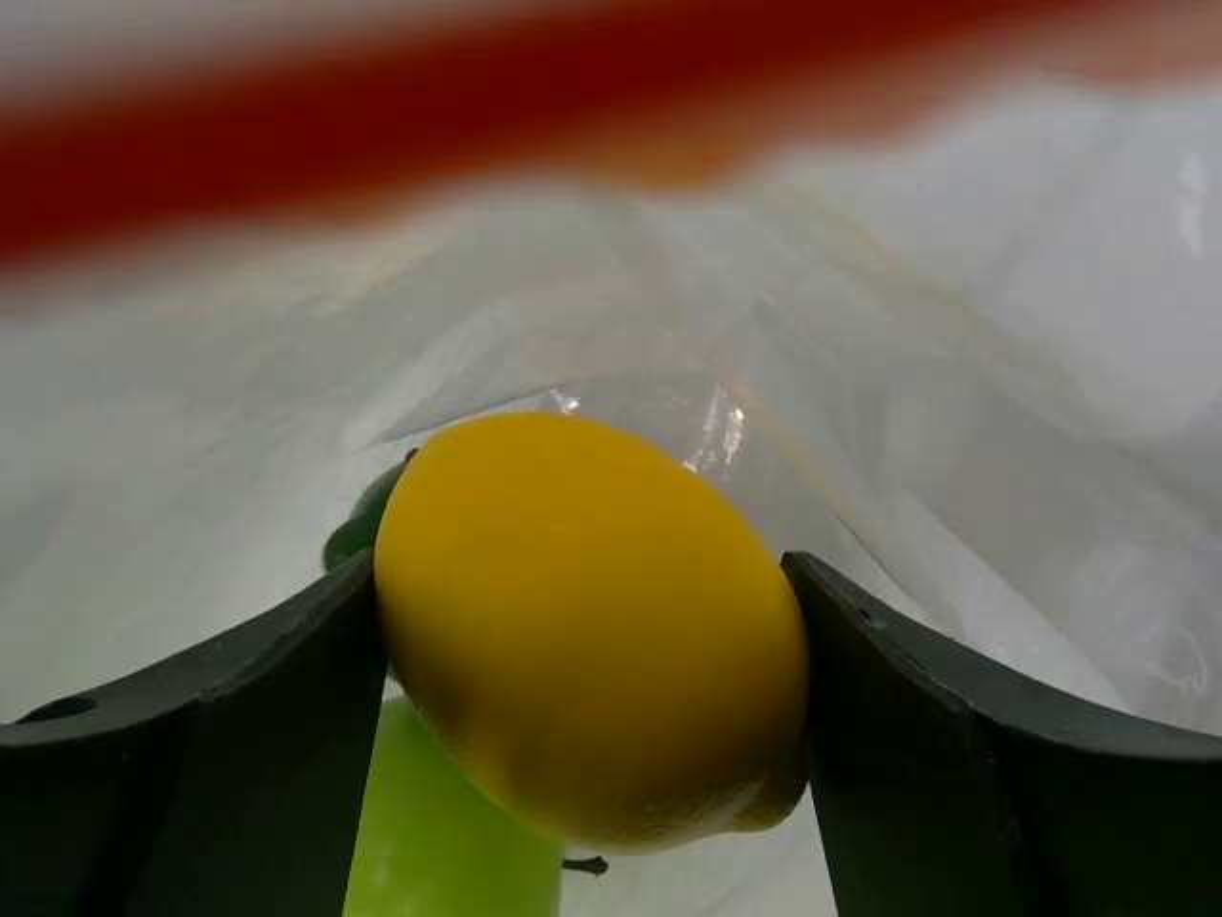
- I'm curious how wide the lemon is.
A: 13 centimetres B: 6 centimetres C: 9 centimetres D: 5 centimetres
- B: 6 centimetres
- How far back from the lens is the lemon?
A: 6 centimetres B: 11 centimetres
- B: 11 centimetres
